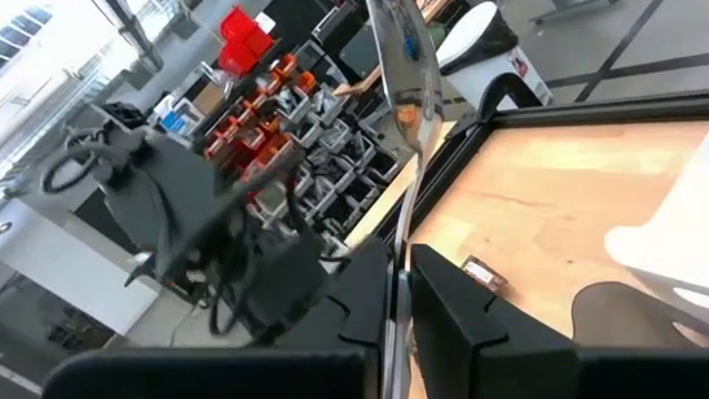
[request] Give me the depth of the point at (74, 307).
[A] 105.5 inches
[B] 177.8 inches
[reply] B
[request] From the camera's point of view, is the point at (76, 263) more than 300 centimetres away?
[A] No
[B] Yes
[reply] B
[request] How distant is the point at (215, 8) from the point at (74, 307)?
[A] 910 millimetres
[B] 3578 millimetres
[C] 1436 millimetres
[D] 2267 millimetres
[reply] B
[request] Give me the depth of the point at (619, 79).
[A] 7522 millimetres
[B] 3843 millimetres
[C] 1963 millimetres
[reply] C
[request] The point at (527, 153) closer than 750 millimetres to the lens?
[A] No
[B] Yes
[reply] B
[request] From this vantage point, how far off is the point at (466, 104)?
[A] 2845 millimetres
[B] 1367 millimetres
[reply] A
